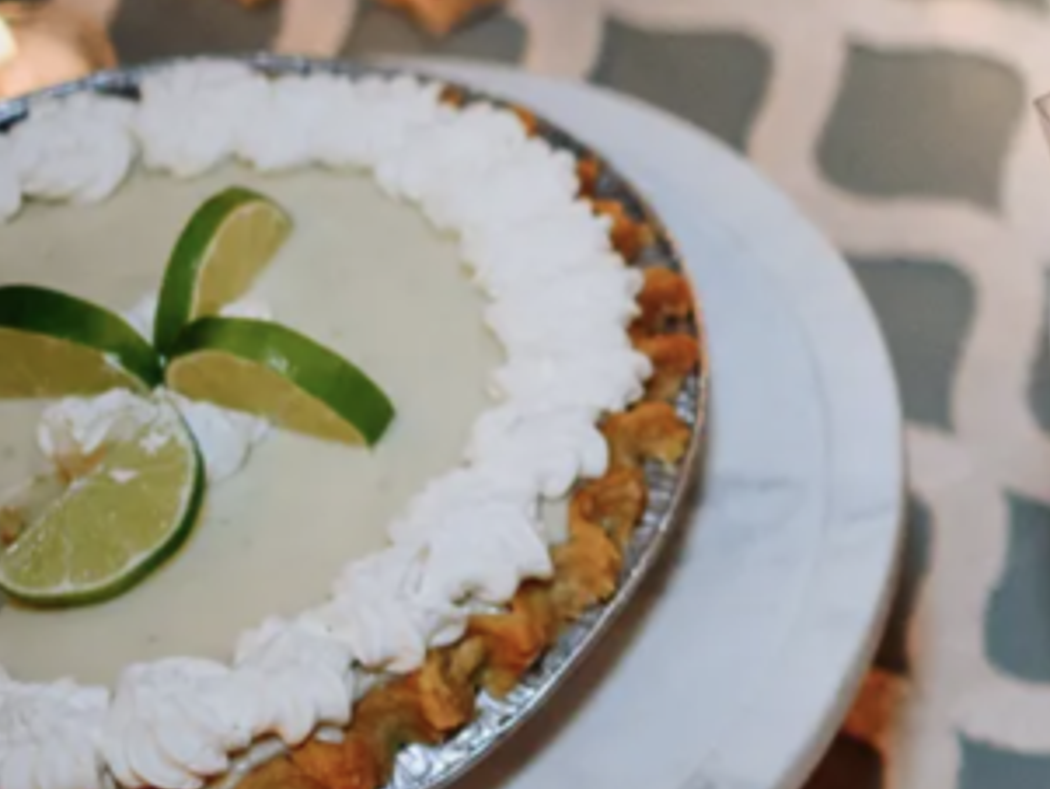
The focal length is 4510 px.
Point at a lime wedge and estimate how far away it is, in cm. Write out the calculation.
Position in the image: (280, 378)
Opposite edges: (183, 347), (392, 417)
Span in the image = √((392 - 183)² + (417 - 347)²) = 220 px
Actual span ≈ 5.2 cm
Distance from the camera = focal length · actual span / span in the image = 4510 · 5.2 / 220 = 106.6 cm
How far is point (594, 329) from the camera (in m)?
1.087
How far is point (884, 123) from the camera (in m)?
1.294
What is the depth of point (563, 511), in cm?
105.3
